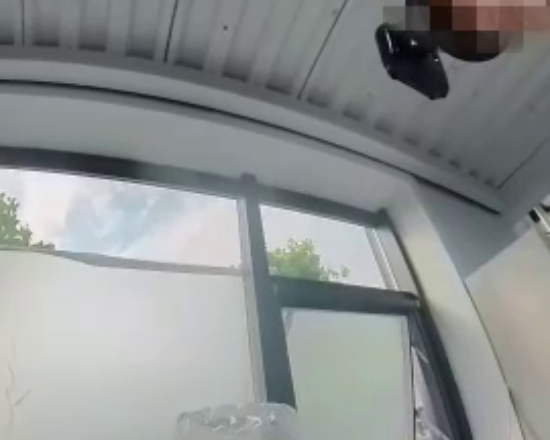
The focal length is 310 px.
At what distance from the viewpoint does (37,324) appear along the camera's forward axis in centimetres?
83.3

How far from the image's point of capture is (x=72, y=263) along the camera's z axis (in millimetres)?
1039

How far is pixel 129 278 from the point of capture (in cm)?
108.8

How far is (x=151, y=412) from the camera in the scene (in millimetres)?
784

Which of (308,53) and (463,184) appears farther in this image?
(463,184)

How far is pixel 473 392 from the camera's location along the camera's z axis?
107.3 cm

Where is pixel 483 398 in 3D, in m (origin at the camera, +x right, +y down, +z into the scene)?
(0.920, 0.723, 1.018)

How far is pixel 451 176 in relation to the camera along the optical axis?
1.977m

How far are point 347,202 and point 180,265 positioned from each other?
3.639ft

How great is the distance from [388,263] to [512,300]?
30.75 inches

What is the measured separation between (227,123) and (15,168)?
104.5 centimetres

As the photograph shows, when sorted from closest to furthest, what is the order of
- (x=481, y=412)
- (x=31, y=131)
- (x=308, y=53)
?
1. (x=481, y=412)
2. (x=31, y=131)
3. (x=308, y=53)

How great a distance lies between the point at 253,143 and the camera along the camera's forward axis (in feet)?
5.012

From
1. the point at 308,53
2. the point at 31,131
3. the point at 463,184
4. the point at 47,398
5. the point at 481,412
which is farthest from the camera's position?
the point at 463,184

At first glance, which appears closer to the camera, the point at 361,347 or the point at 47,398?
the point at 47,398

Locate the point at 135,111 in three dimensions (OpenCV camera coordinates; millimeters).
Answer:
(-606, -501, 1310)

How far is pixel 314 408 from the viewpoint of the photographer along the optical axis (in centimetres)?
98.7

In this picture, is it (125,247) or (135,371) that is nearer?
(135,371)

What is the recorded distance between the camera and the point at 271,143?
1541 mm

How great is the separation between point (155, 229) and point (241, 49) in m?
0.968

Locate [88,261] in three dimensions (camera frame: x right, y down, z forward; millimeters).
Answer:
(-716, 134, 1069)

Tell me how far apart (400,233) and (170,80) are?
1.471m

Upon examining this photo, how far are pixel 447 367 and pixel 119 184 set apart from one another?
1833mm
